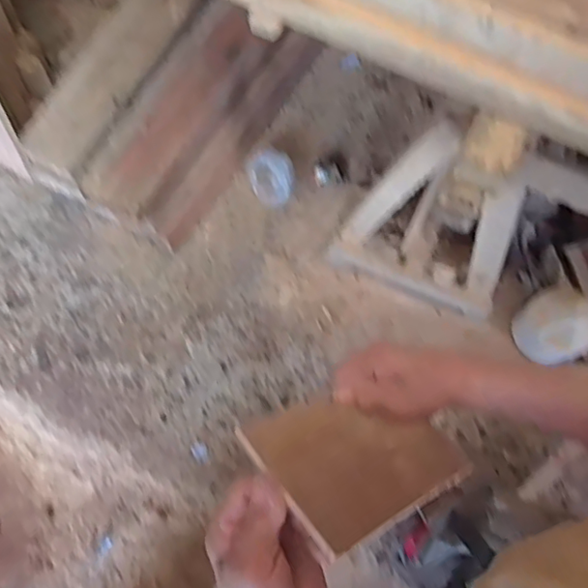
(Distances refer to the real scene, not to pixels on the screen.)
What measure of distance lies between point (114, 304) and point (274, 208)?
19.70 inches

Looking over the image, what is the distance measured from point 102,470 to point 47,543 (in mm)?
246

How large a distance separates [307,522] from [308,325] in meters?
1.114

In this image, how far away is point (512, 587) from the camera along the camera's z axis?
399 millimetres

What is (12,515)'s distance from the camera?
4.858 feet

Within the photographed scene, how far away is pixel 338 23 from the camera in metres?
0.658

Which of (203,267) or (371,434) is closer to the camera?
(371,434)

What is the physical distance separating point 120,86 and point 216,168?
0.348 meters

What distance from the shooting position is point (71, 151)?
49.85 inches

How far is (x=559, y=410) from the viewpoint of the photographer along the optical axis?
47.0 cm

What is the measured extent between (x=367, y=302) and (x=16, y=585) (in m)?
1.148

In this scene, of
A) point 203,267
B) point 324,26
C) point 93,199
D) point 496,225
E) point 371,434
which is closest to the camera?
point 371,434

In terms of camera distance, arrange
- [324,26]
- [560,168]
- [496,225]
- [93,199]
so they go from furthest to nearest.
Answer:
[93,199] > [496,225] > [560,168] > [324,26]

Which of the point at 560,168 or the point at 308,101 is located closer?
the point at 560,168

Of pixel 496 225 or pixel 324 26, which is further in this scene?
pixel 496 225

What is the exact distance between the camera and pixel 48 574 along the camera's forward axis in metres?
1.424

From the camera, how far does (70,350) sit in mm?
1453

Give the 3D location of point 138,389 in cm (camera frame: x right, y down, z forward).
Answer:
(-39.2, 24.0, 142.7)

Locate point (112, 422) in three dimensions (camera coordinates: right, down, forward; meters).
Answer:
(-0.449, 0.317, 1.401)

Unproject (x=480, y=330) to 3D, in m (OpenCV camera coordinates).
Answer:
(0.491, 0.096, 1.492)

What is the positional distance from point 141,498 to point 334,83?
123.4cm

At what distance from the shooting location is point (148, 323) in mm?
1478

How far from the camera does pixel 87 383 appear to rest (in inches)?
56.15
